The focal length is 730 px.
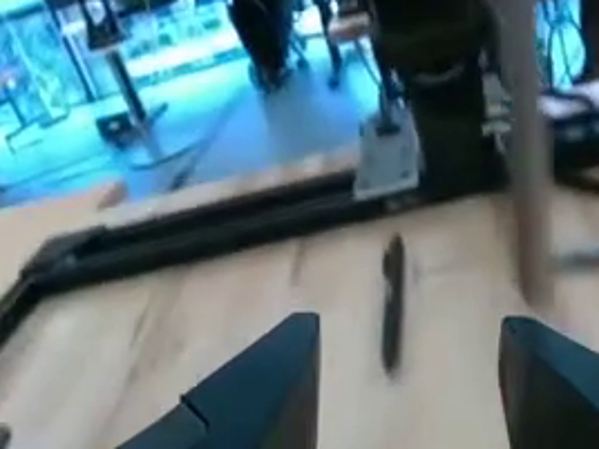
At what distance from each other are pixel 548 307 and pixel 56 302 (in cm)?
39.8

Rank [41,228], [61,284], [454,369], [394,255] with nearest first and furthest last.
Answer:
[454,369], [394,255], [61,284], [41,228]

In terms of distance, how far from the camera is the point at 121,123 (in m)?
4.660

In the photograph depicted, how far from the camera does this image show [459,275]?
440 mm

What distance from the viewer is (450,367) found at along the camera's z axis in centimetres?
36.6

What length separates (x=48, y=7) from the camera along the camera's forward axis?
14.438 ft

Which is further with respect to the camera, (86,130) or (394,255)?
(86,130)

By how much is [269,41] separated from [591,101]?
3.995 meters

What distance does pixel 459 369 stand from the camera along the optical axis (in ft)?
1.187

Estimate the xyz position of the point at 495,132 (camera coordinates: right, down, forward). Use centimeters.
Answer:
(14.5, -6.8, 52.9)

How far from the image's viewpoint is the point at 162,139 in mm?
4151

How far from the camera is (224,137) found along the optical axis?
3.824m

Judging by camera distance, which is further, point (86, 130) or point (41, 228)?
point (86, 130)

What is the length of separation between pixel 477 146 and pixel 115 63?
4178mm

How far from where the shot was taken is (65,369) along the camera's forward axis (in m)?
0.497

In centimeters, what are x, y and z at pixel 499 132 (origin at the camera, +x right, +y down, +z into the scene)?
(14.9, -6.8, 53.0)

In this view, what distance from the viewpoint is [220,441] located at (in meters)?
0.067

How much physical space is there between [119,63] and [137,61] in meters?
0.237

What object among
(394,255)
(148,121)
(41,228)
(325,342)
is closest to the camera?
(325,342)

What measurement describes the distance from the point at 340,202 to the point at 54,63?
4.377 meters

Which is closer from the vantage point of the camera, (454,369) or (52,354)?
(454,369)

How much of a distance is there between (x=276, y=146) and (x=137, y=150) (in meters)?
0.996

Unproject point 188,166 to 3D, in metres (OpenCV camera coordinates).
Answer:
(-0.529, -0.280, 3.540)
